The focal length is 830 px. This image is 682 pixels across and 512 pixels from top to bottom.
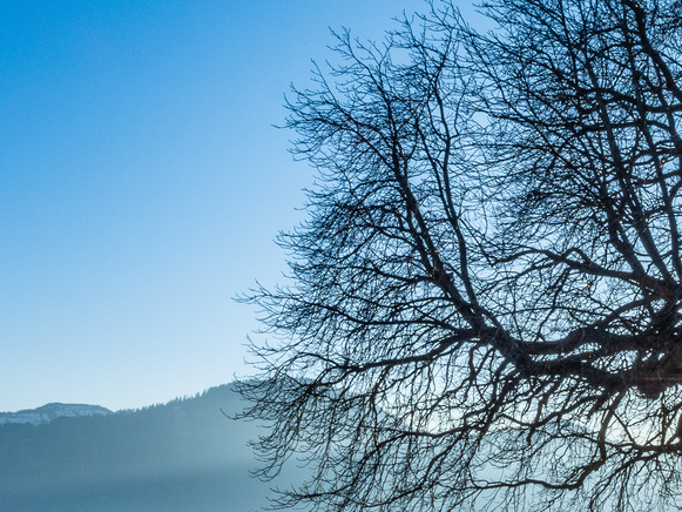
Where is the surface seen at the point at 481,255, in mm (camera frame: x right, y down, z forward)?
(2190, -4, 12553)

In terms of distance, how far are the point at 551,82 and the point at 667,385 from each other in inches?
212

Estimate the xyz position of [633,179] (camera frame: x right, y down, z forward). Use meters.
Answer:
(4.09, -1.08, 11.05)

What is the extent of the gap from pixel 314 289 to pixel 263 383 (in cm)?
162

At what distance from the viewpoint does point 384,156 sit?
12857mm

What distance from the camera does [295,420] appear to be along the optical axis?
1282 cm

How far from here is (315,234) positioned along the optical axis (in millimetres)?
13179

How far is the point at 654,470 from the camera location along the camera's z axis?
1330 centimetres

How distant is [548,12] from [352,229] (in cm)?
437

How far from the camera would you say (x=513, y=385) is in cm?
1250

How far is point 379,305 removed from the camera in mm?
12766

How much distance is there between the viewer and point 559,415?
1241cm

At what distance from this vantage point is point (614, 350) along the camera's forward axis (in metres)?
12.4

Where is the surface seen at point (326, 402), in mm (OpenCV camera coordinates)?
(-130, 2210, 12791)

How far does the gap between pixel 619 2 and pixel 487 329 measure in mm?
5227

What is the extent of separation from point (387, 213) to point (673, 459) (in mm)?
6610

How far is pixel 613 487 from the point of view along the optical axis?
42.4 ft

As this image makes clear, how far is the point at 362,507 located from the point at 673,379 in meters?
5.23
